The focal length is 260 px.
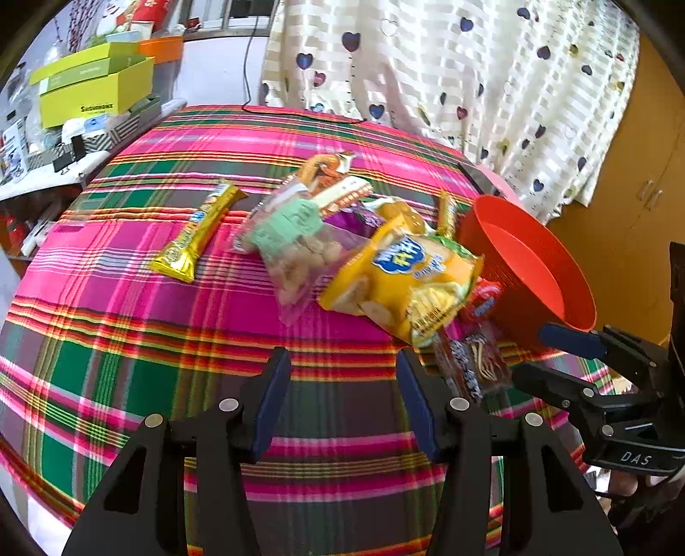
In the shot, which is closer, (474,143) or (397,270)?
(397,270)

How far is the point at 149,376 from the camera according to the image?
0.415 feet

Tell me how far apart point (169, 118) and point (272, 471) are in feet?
2.10

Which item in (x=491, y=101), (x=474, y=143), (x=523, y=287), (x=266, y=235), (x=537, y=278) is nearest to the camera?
(x=266, y=235)

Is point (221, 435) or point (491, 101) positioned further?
point (491, 101)

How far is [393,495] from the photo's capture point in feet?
0.39

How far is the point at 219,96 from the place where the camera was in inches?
22.21

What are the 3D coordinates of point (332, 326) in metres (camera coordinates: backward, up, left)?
(-0.185, -0.028, 0.006)

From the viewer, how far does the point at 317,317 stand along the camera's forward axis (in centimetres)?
18.6

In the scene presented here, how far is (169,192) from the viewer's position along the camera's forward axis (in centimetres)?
23.5

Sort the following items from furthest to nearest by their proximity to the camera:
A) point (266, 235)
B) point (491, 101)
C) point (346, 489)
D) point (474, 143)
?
point (474, 143)
point (491, 101)
point (266, 235)
point (346, 489)

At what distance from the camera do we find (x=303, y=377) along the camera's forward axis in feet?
0.51

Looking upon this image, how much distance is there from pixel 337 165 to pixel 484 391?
9.07 inches

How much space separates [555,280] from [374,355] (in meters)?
0.34

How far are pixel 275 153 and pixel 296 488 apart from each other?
38.1 centimetres

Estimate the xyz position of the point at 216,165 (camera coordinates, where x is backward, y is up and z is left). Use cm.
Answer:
(-28.6, 15.7, 16.0)

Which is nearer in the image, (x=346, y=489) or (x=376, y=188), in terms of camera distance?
(x=346, y=489)

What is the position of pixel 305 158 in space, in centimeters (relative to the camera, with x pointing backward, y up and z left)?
(-34.1, 18.2, 5.1)

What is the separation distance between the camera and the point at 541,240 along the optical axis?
31.5 centimetres

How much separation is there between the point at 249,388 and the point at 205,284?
12.3 cm

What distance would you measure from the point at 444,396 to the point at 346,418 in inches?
3.30

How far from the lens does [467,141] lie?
71.0 cm

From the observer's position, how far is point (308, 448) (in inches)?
5.08
